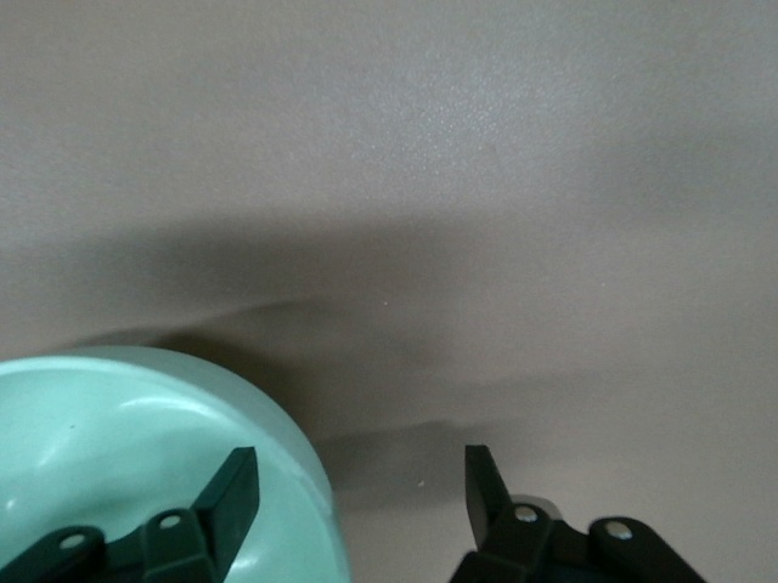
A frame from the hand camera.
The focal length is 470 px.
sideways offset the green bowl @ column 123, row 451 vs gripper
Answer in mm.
left by 82
